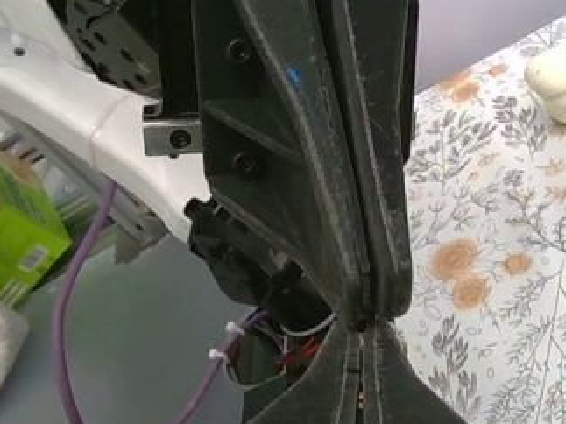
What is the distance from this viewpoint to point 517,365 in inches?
16.16

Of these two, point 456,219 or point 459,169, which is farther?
point 459,169

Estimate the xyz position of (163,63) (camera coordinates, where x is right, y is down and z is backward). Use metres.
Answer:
(-0.032, -0.040, -0.196)

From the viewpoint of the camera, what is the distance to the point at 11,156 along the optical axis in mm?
1090

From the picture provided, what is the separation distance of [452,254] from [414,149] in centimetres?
16.2

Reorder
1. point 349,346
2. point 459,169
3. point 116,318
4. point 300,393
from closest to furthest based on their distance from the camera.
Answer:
point 300,393 → point 349,346 → point 459,169 → point 116,318

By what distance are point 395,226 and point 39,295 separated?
34.50 inches

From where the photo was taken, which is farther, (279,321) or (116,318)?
(116,318)

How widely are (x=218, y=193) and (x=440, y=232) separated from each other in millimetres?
383

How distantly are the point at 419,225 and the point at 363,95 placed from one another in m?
0.433

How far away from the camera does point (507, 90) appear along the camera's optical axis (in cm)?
62.2

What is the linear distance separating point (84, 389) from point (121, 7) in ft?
1.682

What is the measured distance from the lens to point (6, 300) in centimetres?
93.2

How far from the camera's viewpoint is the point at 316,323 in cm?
52.8

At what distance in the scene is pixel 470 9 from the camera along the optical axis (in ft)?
2.332

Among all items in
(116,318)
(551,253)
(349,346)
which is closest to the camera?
(349,346)

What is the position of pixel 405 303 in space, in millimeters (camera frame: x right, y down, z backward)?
(25, 18, -135)

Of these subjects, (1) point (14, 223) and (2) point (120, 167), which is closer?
(2) point (120, 167)

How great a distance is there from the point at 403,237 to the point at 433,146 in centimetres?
51.4

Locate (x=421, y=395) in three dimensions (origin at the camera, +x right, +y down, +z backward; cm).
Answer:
(2.0, 2.7, -9.8)

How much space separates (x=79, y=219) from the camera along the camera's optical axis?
39.34 inches

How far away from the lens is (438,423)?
87 millimetres

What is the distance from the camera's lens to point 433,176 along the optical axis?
599 millimetres
